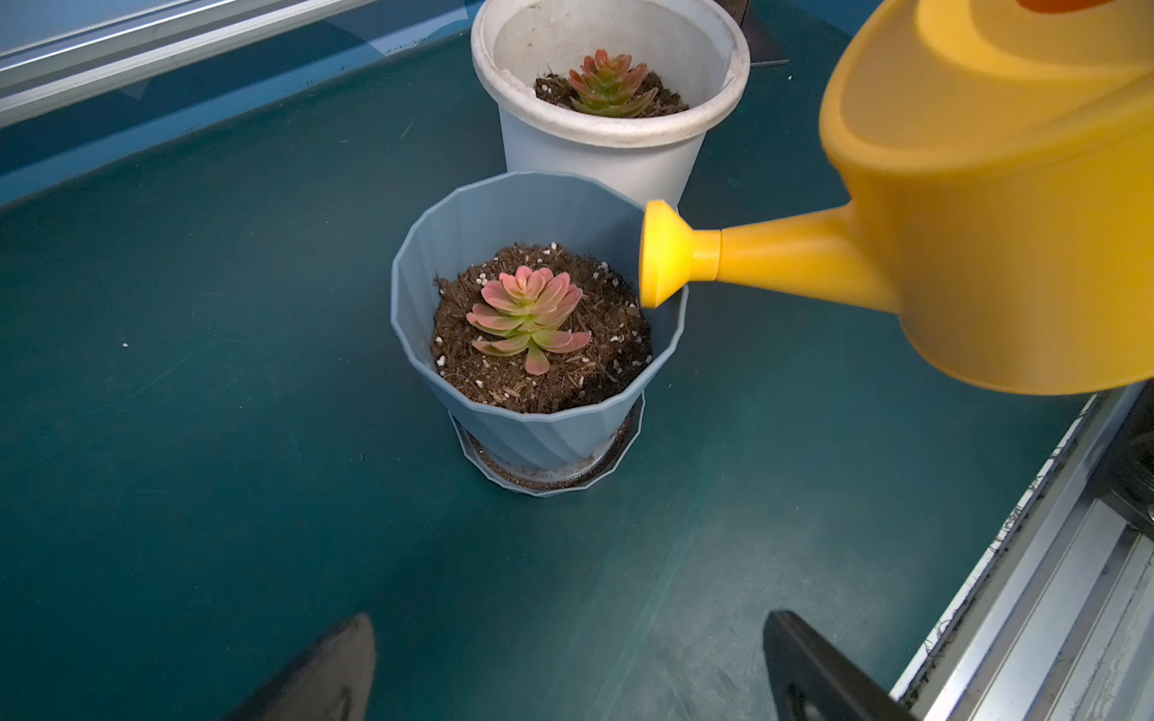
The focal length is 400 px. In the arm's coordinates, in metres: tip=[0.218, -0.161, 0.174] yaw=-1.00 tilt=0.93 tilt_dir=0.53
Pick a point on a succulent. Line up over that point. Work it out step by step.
Succulent: at (528, 315)
Spot straight below the gripper: (558, 607)
Offset right in the picture ≈ -0.018 m
Offset up in the picture ≈ 0.127 m
Picture right, in the arm's axes = (cos(yaw), sin(yaw)) = (cos(-1.00), sin(-1.00)) = (0.540, -0.841)
Picture up, in the arm's axes = (-sin(yaw), cos(yaw)) = (0.841, 0.540)
Move = offset right × picture right + offset up × picture up = -0.018 × (0.540, -0.841) + 0.127 × (0.841, 0.540) = (0.097, 0.084) m
Goal = tip + move = (0.218, -0.161) + (0.097, 0.084) = (0.315, -0.077) m
Length of the move = √(0.097² + 0.084²) = 0.128 m
Lined up before moving (within 0.02 m)? 0.128 ≥ 0.02, so no
